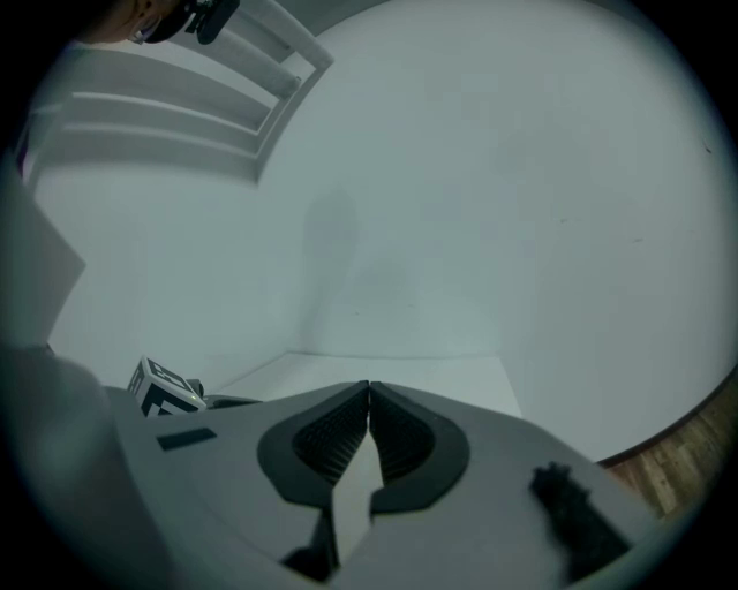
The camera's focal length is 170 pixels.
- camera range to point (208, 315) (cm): 48.4
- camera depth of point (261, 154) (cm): 64.0
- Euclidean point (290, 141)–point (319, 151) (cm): 21.5
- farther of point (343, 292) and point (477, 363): point (343, 292)
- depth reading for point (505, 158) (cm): 29.4
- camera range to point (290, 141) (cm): 55.3
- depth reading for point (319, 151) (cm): 50.5
